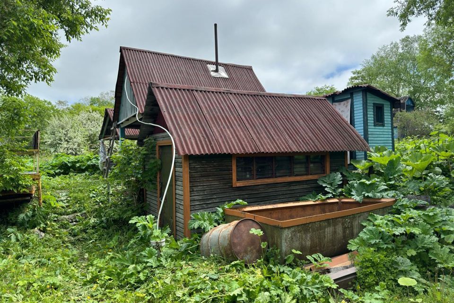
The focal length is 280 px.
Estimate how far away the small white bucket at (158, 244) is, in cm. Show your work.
Opposite edges: (151, 245), (165, 243)
Actual span ≈ 27.7 cm
Span in the image = √((165 − 151)² + (245 − 243)²) = 14 px
Depth = focal length × actual span ÷ span in the image = 280 × 27.7 ÷ 14 = 554.0 cm
